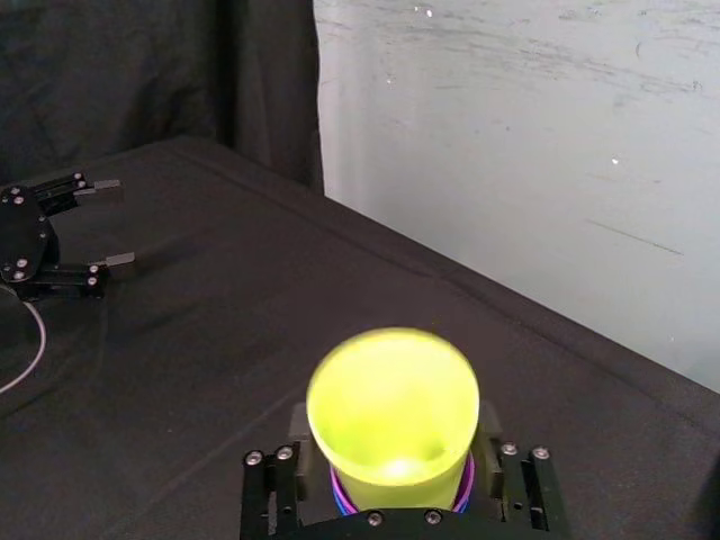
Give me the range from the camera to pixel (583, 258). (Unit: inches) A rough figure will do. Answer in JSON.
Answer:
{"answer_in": 25}
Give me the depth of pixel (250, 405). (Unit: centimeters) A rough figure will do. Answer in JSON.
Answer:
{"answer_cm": 33}
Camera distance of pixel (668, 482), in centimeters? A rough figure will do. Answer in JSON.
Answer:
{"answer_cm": 28}
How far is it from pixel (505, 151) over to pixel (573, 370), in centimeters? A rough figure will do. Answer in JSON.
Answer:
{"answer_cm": 40}
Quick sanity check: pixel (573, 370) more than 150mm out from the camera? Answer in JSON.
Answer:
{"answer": true}
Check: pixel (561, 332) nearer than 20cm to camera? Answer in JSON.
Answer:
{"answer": false}
